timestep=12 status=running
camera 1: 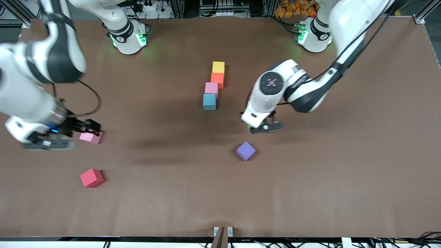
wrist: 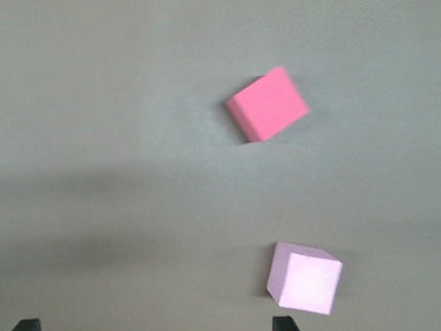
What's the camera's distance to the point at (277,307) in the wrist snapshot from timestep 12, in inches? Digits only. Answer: 19.8
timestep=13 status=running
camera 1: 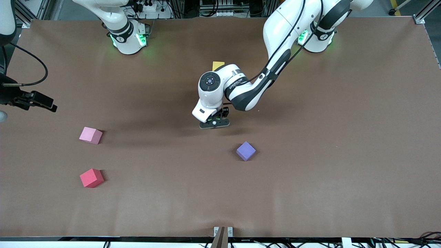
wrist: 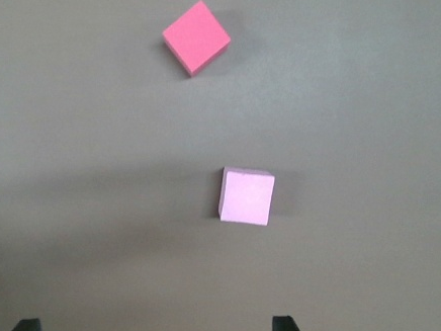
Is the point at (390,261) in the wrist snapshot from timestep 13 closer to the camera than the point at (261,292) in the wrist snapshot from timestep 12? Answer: No.
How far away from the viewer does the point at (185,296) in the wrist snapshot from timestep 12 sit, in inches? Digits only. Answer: 19.1
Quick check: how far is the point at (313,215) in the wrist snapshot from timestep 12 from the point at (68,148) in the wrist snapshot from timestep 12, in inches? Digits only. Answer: 12.3
